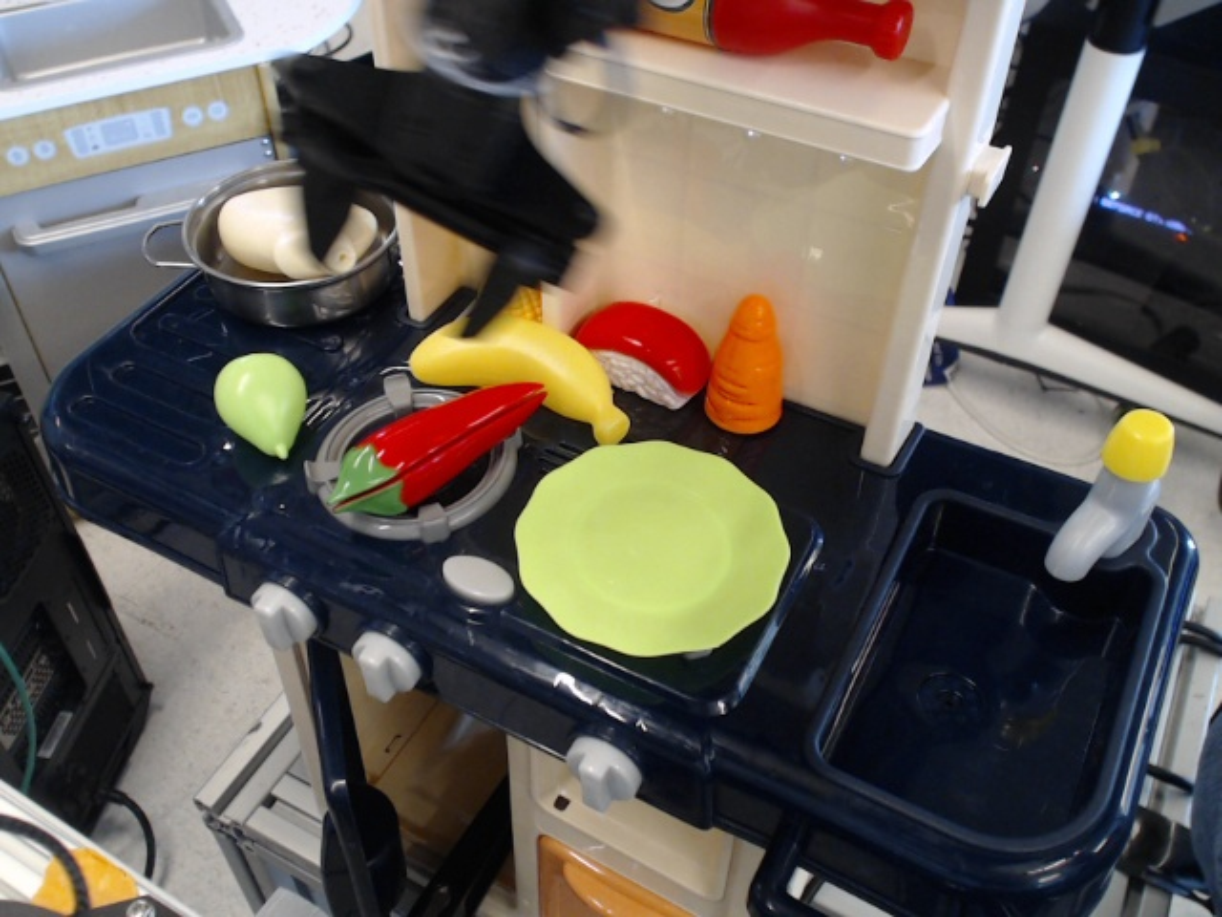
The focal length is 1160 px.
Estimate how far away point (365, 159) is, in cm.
34.8
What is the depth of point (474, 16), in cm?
28.8
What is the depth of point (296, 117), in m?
0.345
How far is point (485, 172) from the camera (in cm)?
32.7
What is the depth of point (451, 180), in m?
0.331
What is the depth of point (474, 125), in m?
0.314
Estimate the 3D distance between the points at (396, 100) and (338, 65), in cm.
1.9
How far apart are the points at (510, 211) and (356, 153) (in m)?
0.049
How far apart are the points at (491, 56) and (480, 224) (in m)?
0.070
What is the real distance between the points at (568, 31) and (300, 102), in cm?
10.0
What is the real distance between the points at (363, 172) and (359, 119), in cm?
2.5
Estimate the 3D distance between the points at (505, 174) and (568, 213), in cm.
2.1
